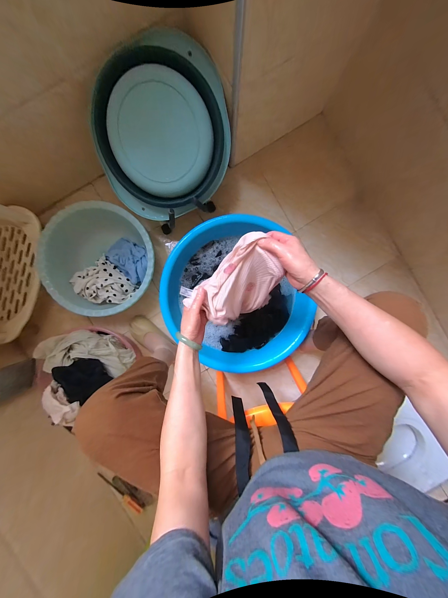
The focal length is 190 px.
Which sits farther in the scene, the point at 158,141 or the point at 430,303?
the point at 430,303

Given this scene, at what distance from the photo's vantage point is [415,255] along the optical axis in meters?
0.689

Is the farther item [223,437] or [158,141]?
[158,141]

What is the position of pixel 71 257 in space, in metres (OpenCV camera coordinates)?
(-0.540, -0.147, 0.679)

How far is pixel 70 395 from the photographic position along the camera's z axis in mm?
535

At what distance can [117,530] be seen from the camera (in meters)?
0.703

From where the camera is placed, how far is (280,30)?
40.9 cm

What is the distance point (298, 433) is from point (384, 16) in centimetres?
101.0

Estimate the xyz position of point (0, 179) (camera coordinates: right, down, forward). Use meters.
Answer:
(-0.690, -0.368, 0.589)

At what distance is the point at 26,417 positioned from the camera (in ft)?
2.149

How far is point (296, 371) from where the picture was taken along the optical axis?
0.700 meters

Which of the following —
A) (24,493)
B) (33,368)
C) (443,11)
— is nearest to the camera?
(443,11)

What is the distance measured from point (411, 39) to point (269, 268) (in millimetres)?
685

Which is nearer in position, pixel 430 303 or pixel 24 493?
pixel 24 493

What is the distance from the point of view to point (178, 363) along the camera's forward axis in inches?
15.28

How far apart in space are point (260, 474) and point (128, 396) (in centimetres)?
27.2

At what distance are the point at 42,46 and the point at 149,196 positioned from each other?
317 millimetres

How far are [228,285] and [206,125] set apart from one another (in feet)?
1.444

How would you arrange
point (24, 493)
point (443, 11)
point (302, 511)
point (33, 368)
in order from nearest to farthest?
point (302, 511) < point (443, 11) < point (24, 493) < point (33, 368)

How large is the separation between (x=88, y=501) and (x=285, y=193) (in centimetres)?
134.4

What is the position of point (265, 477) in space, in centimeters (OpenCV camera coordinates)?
(6.9, 29.5, 31.6)

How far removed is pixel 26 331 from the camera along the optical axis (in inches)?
28.91

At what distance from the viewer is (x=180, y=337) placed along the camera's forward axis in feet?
1.319
